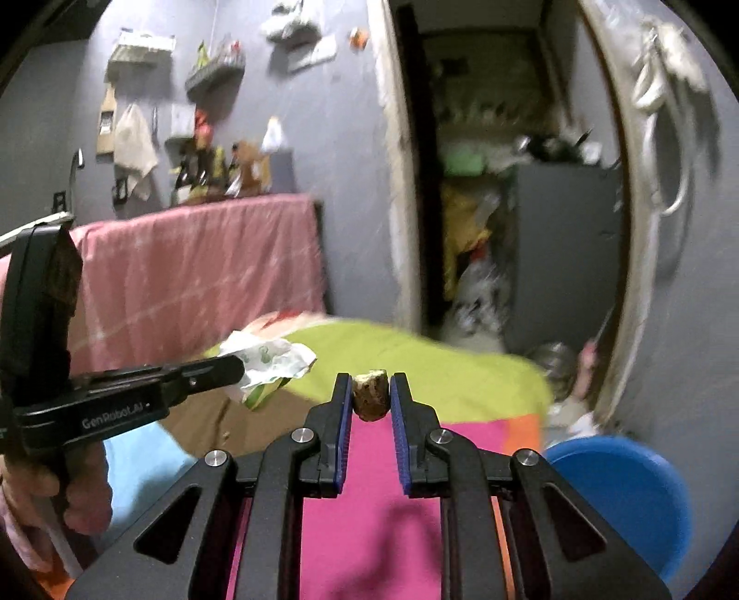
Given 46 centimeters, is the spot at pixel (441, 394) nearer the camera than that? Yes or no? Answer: yes
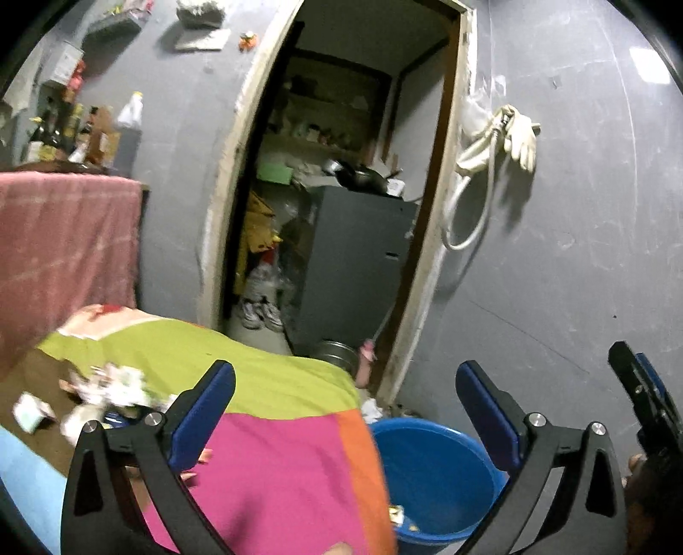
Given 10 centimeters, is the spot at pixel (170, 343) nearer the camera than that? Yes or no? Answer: no
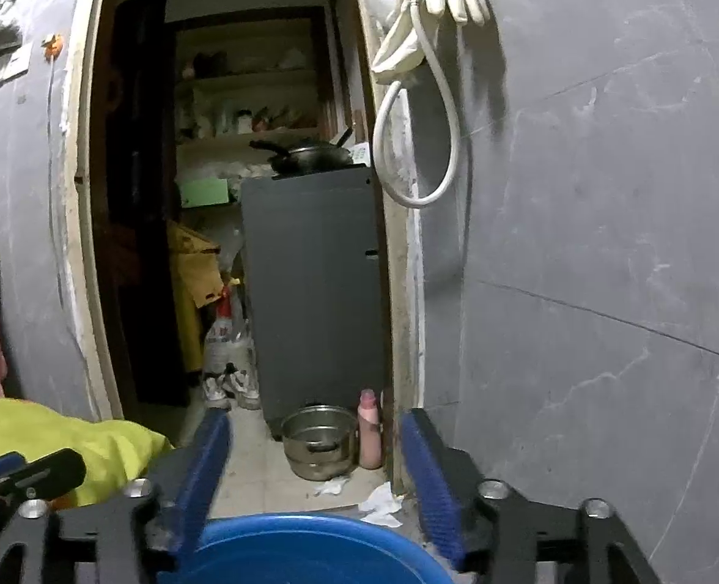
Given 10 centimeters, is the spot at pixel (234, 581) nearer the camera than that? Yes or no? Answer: no
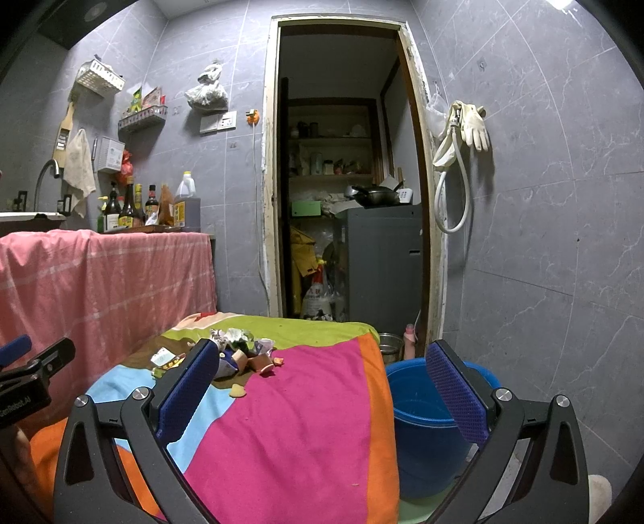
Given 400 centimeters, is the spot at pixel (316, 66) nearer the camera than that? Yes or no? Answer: yes
